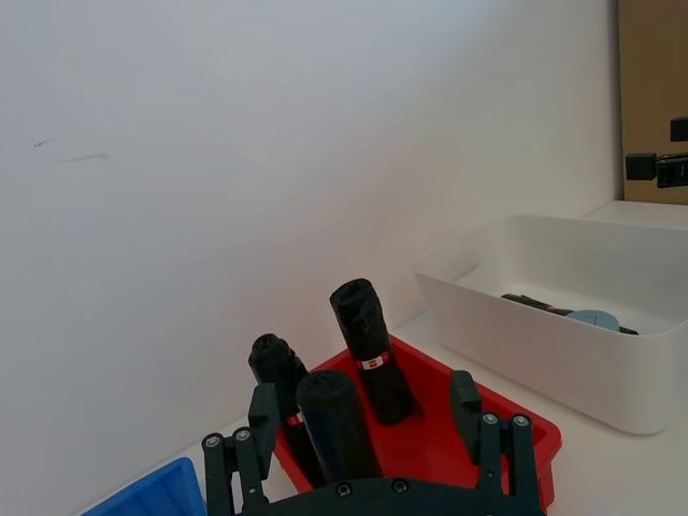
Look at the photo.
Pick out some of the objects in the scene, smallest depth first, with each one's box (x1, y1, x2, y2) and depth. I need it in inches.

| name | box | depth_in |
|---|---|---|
| black elongated object | [297, 371, 382, 483] | 10.6 |
| black elongated object | [248, 333, 325, 487] | 13.9 |
| black elongated object | [330, 278, 414, 425] | 15.4 |
| red plastic bin | [275, 336, 561, 510] | 16.4 |
| white plastic bin | [416, 216, 688, 434] | 19.1 |
| brown cardboard box | [618, 0, 688, 204] | 27.7 |

